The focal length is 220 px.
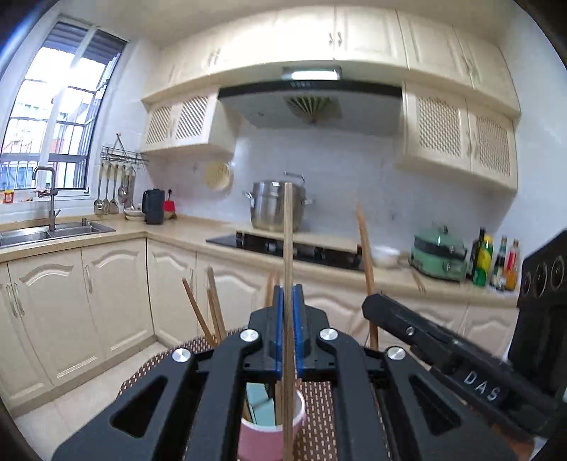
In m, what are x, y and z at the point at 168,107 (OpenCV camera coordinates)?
(-0.878, -0.977, 1.259)

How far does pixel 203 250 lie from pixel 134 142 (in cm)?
121.2

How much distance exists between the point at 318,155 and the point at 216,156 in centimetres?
75.1

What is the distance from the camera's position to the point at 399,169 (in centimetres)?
114.2

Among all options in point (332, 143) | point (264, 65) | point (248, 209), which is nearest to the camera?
point (264, 65)

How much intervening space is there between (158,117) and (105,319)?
4.757ft

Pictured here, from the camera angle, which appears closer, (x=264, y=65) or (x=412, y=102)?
(x=412, y=102)

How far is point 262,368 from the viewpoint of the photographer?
7.0 cm

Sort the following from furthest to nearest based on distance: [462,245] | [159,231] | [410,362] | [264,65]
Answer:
[159,231] → [264,65] → [462,245] → [410,362]

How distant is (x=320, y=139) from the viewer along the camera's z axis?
128.5 centimetres

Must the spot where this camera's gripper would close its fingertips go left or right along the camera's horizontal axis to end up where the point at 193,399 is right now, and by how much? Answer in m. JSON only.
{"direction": "left", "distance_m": 0.035}

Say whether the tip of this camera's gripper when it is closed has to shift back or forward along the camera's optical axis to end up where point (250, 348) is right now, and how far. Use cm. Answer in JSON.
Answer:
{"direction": "back", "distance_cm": 5.1}

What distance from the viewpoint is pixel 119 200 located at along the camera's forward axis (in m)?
1.286

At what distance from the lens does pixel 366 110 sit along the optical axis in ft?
2.885

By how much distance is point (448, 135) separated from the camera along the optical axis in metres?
0.768

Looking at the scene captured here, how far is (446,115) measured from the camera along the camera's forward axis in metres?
0.750

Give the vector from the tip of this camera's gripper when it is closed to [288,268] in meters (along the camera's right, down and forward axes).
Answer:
(0.002, -0.015, 0.006)

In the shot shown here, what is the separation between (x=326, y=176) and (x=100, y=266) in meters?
1.373

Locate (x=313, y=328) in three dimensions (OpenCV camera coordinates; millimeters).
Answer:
(14, 44, 98)

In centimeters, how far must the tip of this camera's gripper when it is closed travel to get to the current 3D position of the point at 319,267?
72.3

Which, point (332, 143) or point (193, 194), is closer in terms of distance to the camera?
point (332, 143)

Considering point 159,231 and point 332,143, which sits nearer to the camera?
point 159,231

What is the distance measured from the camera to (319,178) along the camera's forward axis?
1.320m

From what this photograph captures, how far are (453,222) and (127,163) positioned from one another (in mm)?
2332

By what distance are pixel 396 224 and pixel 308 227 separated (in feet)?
1.817

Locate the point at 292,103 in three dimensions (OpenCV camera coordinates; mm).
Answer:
(38, -717, 1012)

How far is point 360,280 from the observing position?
748 millimetres
